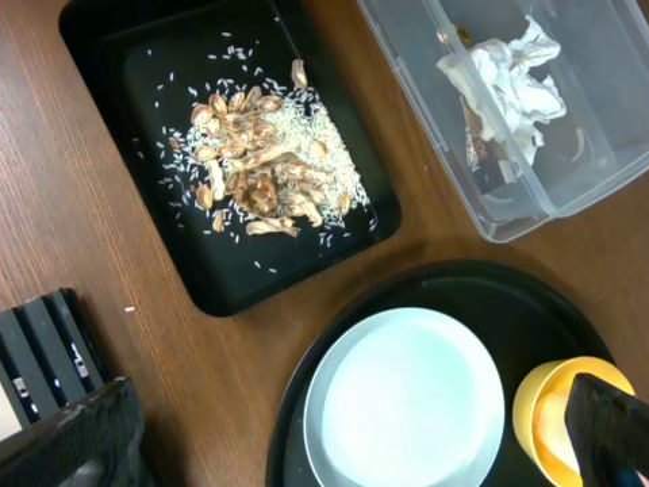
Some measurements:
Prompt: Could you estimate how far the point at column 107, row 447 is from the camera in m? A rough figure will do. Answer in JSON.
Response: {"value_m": 0.09}

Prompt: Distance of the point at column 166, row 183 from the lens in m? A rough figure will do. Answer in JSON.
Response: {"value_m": 0.38}

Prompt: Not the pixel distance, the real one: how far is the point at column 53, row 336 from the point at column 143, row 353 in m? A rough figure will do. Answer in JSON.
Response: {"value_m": 0.06}

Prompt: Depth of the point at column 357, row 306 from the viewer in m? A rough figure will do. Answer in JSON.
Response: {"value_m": 0.39}

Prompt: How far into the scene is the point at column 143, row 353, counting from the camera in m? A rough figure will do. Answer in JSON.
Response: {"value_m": 0.36}

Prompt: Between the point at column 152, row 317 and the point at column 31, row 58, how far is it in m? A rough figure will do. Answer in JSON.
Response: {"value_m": 0.23}

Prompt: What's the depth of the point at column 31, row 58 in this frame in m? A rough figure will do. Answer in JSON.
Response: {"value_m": 0.37}

